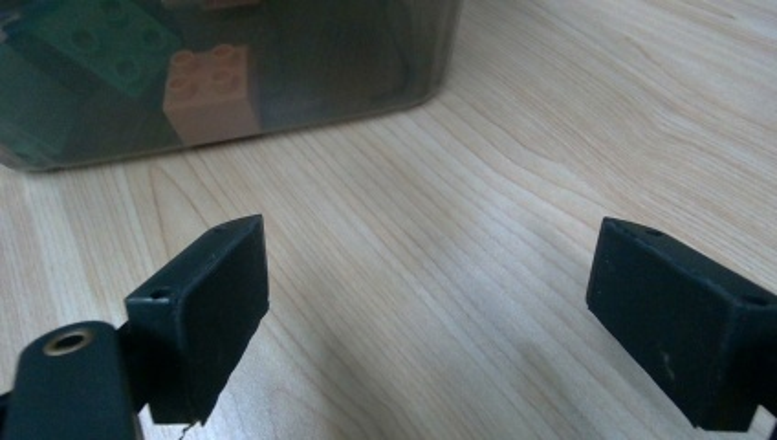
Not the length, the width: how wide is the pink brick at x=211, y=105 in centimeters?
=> About 3.3 centimeters
